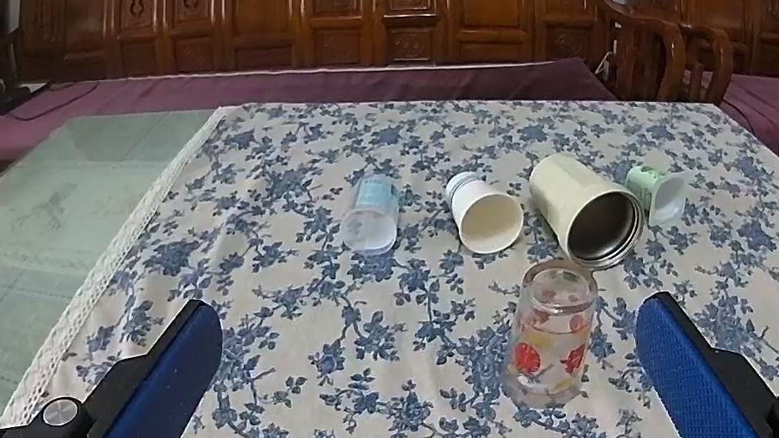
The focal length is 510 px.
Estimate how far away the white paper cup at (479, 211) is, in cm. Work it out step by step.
Actual span ≈ 6.7 cm
Edges: (455, 221), (515, 199)
Apparent span = √((515 − 455)² + (221 − 199)²) = 64 px
Depth = focal length × actual span / apparent span = 510 × 6.7 / 64 = 53.4 cm
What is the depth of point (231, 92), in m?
1.344
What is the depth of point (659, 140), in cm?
79.3
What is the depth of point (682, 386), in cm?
8.8
